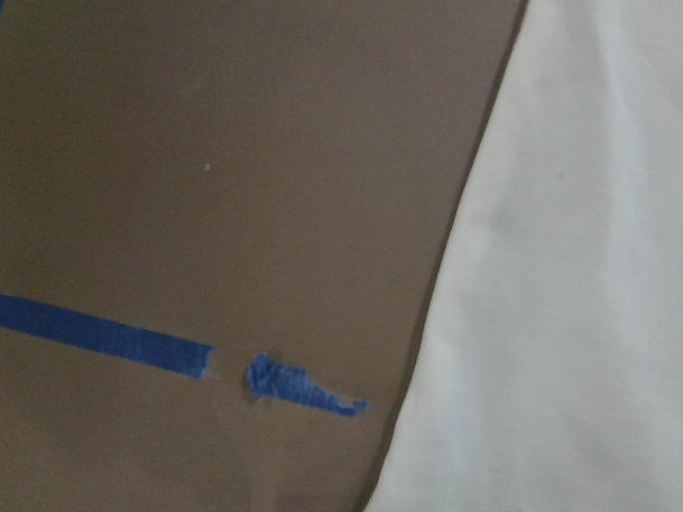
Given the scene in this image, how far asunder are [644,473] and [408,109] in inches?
5.00

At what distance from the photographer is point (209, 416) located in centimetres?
15.4

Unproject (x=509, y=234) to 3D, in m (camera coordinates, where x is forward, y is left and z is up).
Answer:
(0.154, -0.049, 0.006)

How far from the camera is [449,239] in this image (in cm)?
15.4

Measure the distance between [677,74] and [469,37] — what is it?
62 millimetres

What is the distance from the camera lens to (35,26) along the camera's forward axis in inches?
6.18

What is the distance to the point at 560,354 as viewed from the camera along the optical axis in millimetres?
153

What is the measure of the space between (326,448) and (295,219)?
0.224ft

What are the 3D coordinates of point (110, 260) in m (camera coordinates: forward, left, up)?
(0.155, 0.069, -0.001)

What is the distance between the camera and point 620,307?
0.501 ft

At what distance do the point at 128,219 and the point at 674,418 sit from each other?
6.74 inches

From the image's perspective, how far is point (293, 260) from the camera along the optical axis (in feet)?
0.51

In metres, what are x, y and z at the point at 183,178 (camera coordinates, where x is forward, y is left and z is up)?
(0.155, 0.047, 0.023)

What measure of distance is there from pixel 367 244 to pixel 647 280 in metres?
0.08

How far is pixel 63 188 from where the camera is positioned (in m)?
0.16

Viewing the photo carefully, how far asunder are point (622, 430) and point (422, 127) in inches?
4.20

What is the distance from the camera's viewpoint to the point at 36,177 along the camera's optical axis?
0.16m

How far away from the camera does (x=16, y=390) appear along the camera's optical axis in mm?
155
